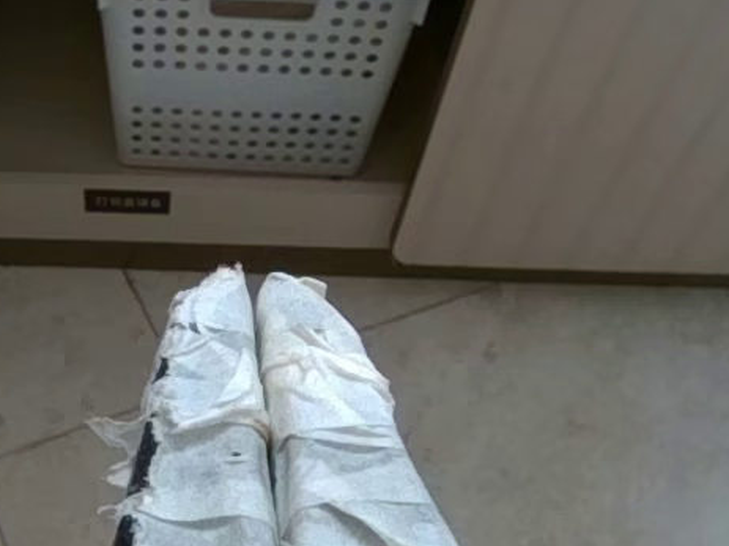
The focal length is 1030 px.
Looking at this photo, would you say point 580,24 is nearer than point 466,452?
Yes

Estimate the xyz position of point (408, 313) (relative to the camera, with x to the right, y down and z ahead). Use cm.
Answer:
(3.5, 3.9, 96.4)

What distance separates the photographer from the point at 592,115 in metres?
0.818

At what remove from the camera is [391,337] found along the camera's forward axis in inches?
37.11

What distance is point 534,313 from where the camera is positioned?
0.991 m

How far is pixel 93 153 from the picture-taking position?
89.4cm

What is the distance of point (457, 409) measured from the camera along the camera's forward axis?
907 mm

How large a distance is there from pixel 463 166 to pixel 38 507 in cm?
43.1

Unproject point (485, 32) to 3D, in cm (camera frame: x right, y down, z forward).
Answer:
(7.6, -16.1, 74.1)

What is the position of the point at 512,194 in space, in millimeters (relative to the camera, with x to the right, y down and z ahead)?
(113, -62, 878)

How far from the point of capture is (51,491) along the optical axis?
2.561 feet

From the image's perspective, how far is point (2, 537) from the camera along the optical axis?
74.7cm

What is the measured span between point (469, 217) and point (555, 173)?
0.076 meters

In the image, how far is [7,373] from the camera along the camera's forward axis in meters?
0.838

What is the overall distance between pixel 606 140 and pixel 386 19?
19.2cm

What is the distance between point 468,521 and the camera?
84.0 cm

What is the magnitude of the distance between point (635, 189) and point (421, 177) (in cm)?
17.7

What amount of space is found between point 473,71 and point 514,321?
29.1 centimetres

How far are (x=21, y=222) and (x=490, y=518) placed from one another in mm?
464
